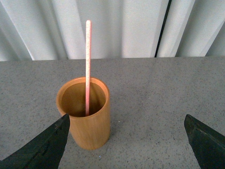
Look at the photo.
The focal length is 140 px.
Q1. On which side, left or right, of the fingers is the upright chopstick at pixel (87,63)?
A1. Left

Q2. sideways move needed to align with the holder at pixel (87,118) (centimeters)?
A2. Left by 4.1 centimeters

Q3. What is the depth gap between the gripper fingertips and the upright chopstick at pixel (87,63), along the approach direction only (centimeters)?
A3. About 13.5 centimeters

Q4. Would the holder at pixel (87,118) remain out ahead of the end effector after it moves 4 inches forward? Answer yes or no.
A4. No

